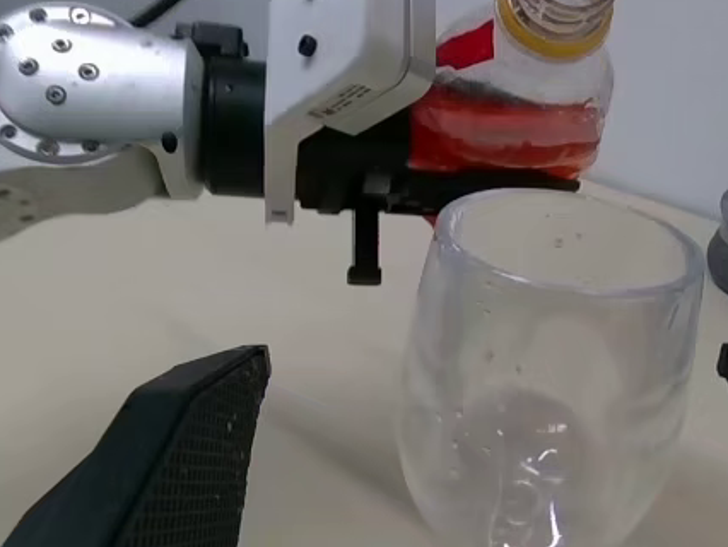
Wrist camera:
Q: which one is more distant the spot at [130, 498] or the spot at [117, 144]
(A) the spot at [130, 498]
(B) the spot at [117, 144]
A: B
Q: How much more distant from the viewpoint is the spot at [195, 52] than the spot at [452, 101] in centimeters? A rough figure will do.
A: 3 centimetres
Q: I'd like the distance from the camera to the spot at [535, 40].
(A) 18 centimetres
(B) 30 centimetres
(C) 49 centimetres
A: A
